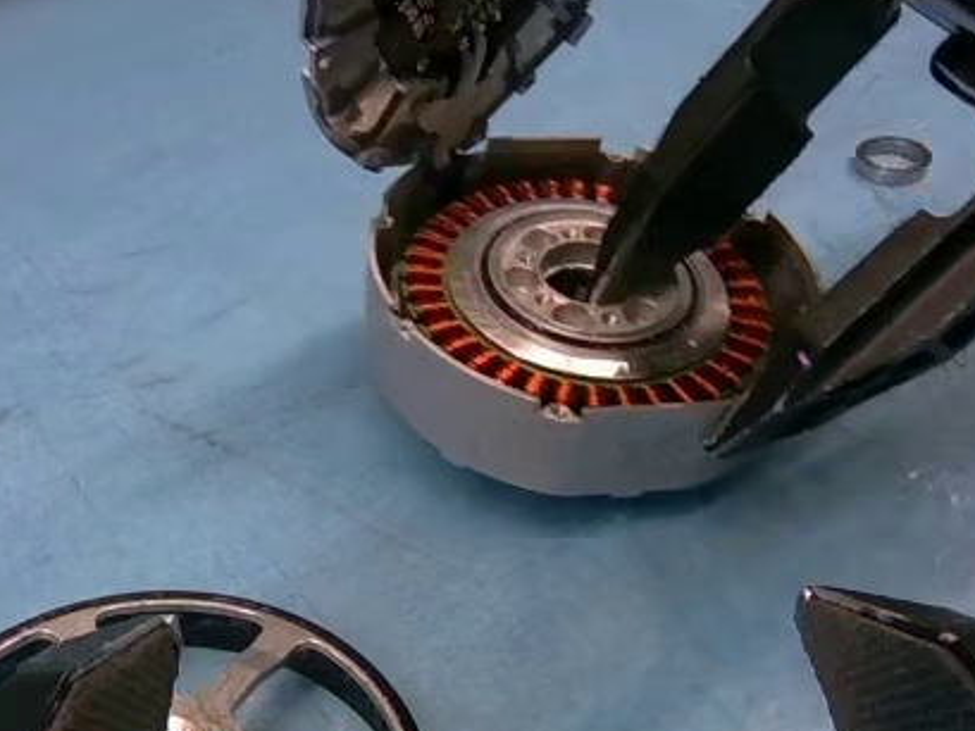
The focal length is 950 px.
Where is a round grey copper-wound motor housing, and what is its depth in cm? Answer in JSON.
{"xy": [489, 427], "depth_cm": 19.6}
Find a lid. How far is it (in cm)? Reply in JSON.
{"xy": [427, 22], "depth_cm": 17.7}
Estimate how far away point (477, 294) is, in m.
0.207
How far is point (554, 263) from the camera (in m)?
0.211
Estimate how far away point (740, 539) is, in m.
0.199
